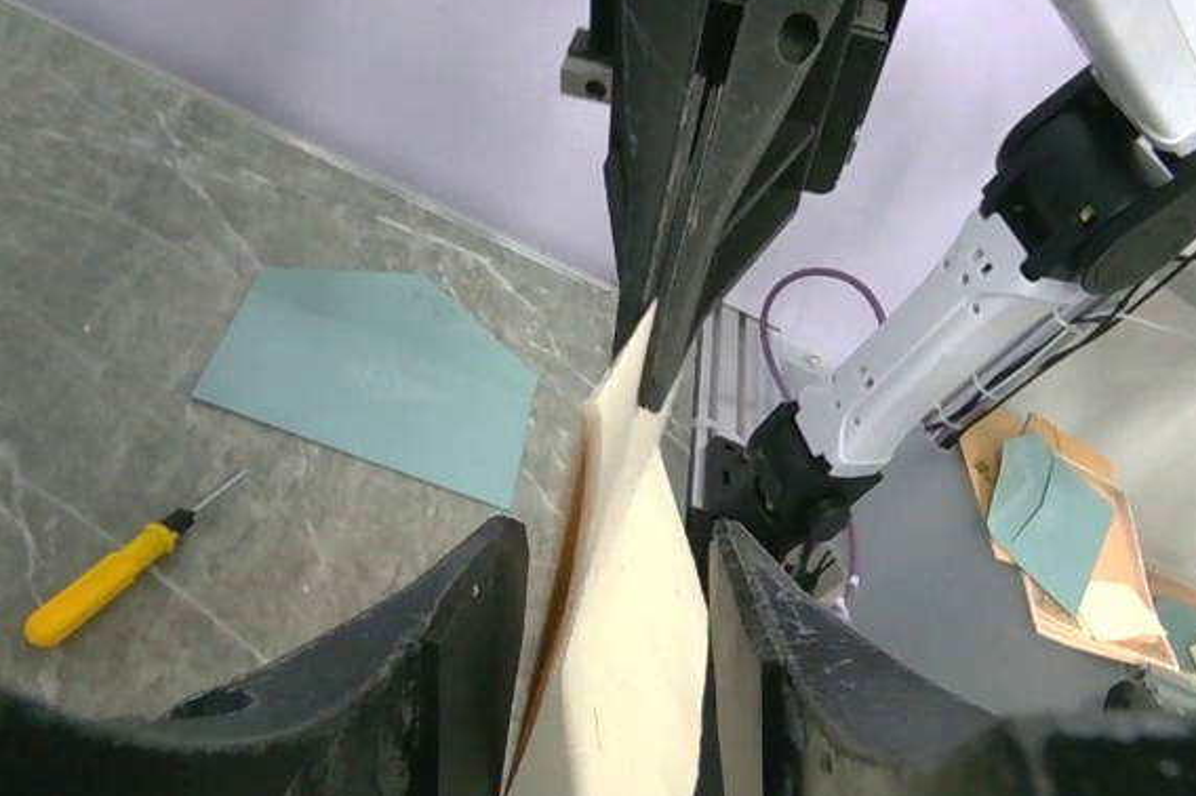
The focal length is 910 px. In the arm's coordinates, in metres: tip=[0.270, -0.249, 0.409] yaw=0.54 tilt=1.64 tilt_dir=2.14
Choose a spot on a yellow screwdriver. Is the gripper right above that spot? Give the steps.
Yellow screwdriver: at (62, 615)
Going straight down, the gripper lands: below the picture
Error right in the picture ≈ -0.138 m
Error up in the picture ≈ 0.147 m
Picture right, in the arm's axes = (cos(yaw), sin(yaw)) = (cos(0.54), sin(0.54)) = (0.858, 0.514)
Picture up, in the arm's axes = (-sin(yaw), cos(yaw)) = (-0.514, 0.858)
Move = error right · picture right + error up · picture up = -0.138 · (0.858, 0.514) + 0.147 · (-0.514, 0.858) = (-0.194, 0.055) m
New position = tip + move = (0.270, -0.249) + (-0.194, 0.055) = (0.076, -0.194) m
Distance to move = √((-0.194)² + 0.055²) = 0.202 m
Lined up (within 0.02 m)? 0.202 ≥ 0.02, so no
